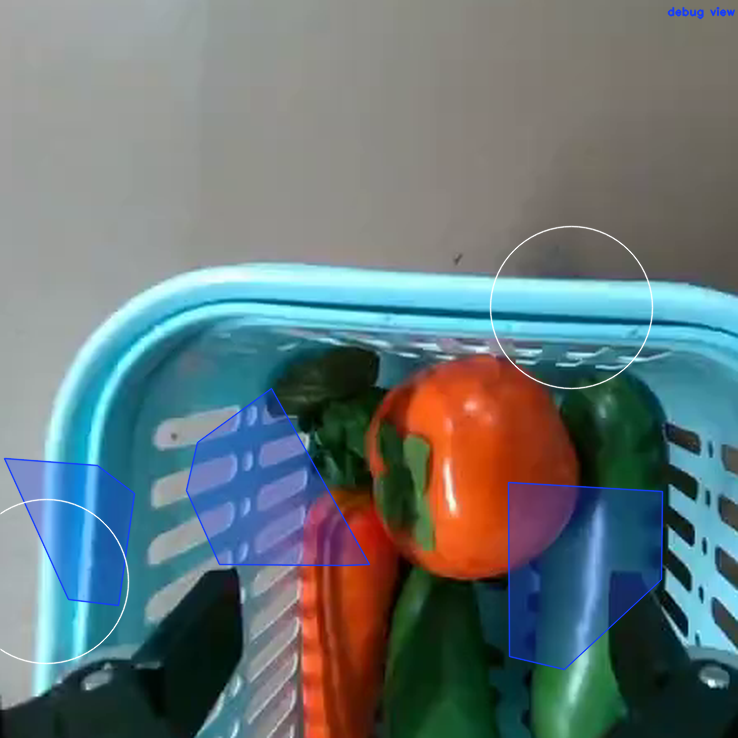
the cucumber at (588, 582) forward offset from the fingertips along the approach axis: 10 cm
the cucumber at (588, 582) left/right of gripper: right
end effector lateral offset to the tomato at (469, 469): right: 1 cm
